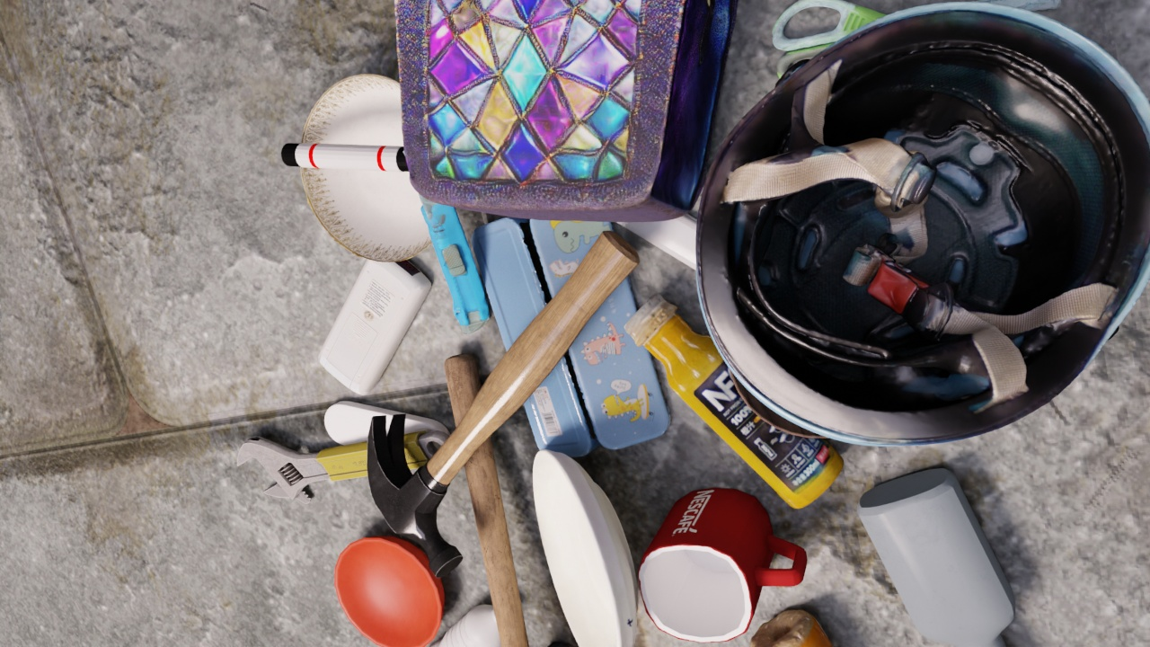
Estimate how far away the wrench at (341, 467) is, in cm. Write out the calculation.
Opposite edges: (237, 451), (442, 443)
Actual size parallel to the image plane ~ 19.6 cm
Size in pixels = sqrt((442 - 237)**2 + (451 - 443)**2) = 205 px
Focal length ~ 820 px
Depth = focal length * actual size / size in pixels = 820 * 19.6 / 205 = 78.4 cm
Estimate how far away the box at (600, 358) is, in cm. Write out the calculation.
Opposite edges: (535, 222), (611, 449)
Actual size parallel to the image plane ~ 19.3 cm
Size in pixels = sqrt((611 - 535)**2 + (449 - 222)**2) = 239 px
Depth = focal length * actual size / size in pixels = 820 * 19.3 / 239 = 66.2 cm
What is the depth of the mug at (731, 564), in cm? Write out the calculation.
Opposite edges: (651, 620), (767, 512)
Actual size parallel to the image plane ~ 12.0 cm
Size in pixels = sqrt((767 - 651)**2 + (620 - 512)**2) = 158 px
Depth = focal length * actual size / size in pixels = 820 * 12.0 / 158 = 62.3 cm
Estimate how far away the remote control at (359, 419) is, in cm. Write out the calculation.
Opposite edges: (324, 429), (447, 428)
Actual size parallel to the image plane ~ 11.6 cm
Size in pixels = sqrt((447 - 324)**2 + (429 - 428)**2) = 123 px
Depth = focal length * actual size / size in pixels = 820 * 11.6 / 123 = 77.3 cm
